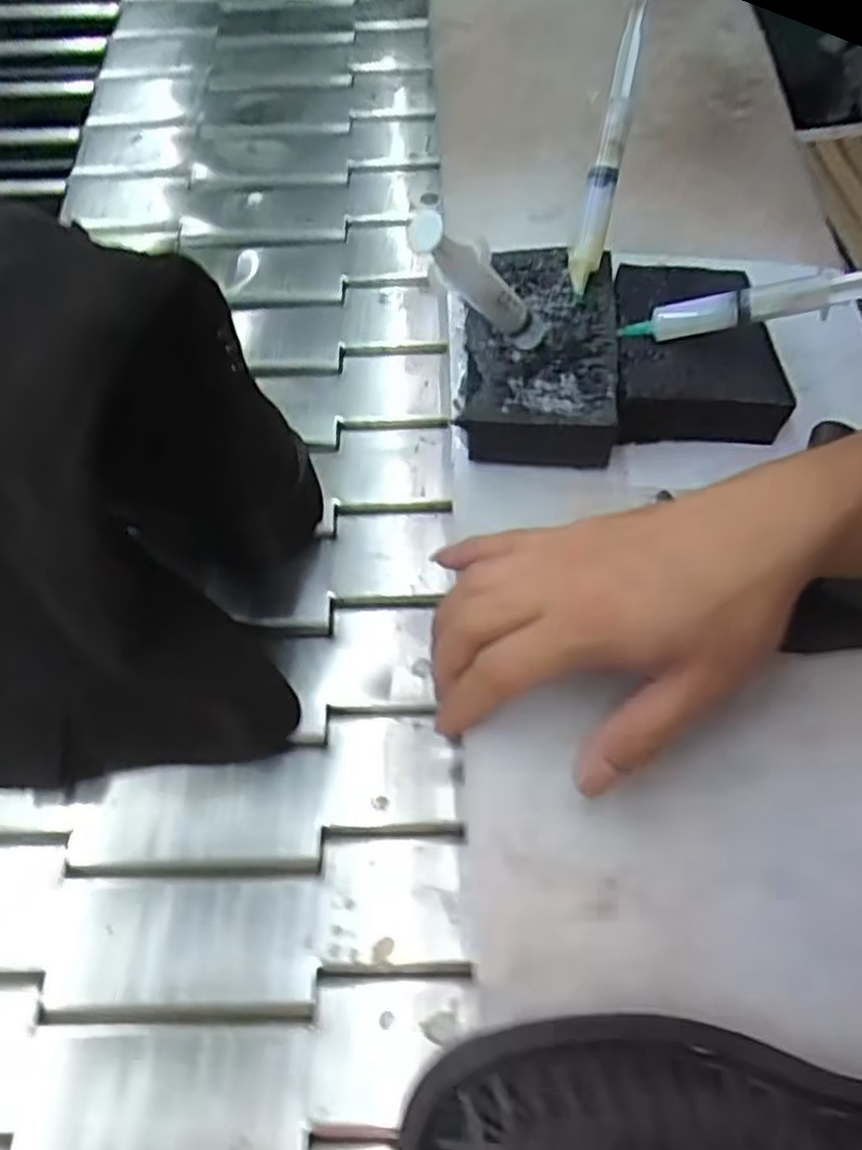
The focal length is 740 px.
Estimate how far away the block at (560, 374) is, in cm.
39.9
